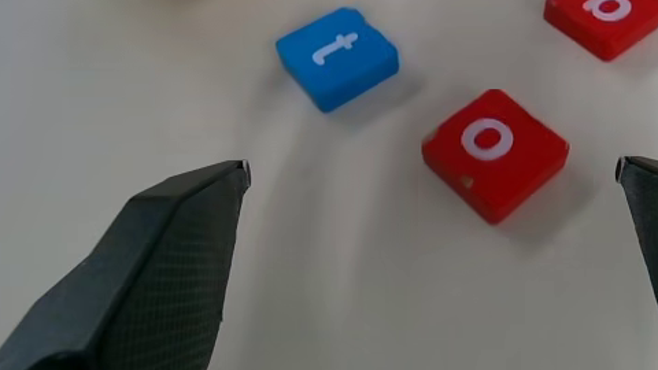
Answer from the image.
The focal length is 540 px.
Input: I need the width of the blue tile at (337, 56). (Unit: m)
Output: 0.033 metres
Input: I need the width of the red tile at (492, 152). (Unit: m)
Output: 0.033 metres
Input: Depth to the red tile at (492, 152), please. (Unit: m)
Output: 0.156 metres
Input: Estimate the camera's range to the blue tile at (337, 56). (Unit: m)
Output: 0.181 metres
